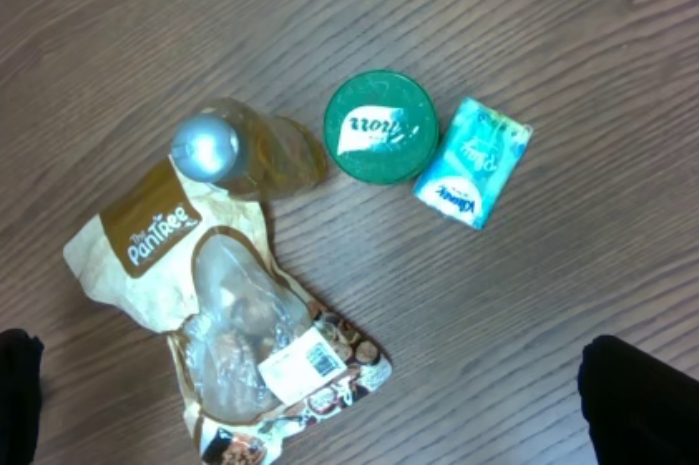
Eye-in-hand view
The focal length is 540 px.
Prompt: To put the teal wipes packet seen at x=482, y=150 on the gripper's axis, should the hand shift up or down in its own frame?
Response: Down.

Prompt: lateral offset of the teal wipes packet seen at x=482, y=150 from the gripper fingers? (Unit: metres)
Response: 0.101 metres right.

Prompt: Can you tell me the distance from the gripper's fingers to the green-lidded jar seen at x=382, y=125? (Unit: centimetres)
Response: 21.4 centimetres.

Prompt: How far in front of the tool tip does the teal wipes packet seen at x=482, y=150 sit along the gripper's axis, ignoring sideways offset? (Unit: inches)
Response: 9.8 inches.

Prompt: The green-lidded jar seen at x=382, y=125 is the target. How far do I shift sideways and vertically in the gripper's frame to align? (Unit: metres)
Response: 0.031 metres right, then 0.033 metres down.

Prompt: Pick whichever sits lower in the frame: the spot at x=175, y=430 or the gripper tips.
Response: The spot at x=175, y=430.

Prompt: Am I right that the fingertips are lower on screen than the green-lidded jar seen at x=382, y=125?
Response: Yes.

